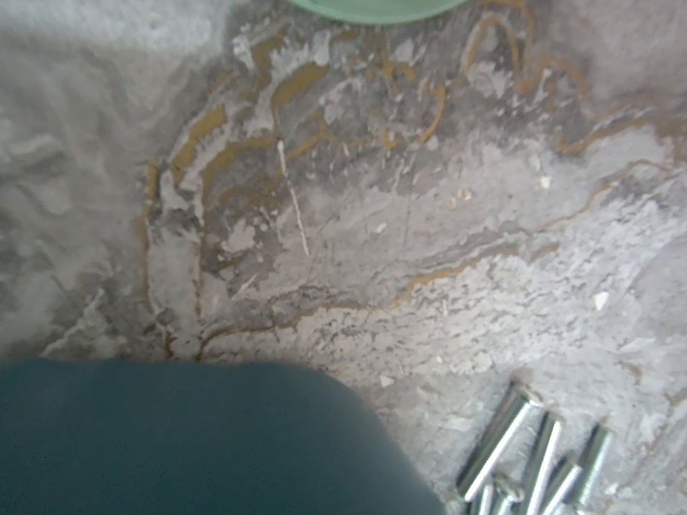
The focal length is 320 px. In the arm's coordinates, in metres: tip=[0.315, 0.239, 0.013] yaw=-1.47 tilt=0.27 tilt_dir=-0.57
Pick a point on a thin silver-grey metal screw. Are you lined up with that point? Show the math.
Thin silver-grey metal screw: at (602, 437)
Where the gripper would land: (305, 453)
Offset right in the picture ≈ 0.115 m
Offset up in the picture ≈ -0.010 m (as if seen from straight overhead; perspective puts the point's pixel above the landing spot)
Picture right, in the arm's axes = (cos(yaw), sin(yaw)) = (cos(-1.47), sin(-1.47)) = (0.101, -0.995)
Picture up, in the arm's axes = (-sin(yaw), cos(yaw)) = (0.995, 0.101)
Move = offset right × picture right + offset up × picture up = 0.115 × (0.101, -0.995) + (-0.010) × (0.995, 0.101) = (0.002, -0.115) m
New position = tip + move = (0.315, 0.239) + (0.002, -0.115) = (0.317, 0.124) m
Distance to move = √(0.002² + (-0.115)²) = 0.115 m
Lined up (within 0.02 m)? 0.115 ≥ 0.02, so no
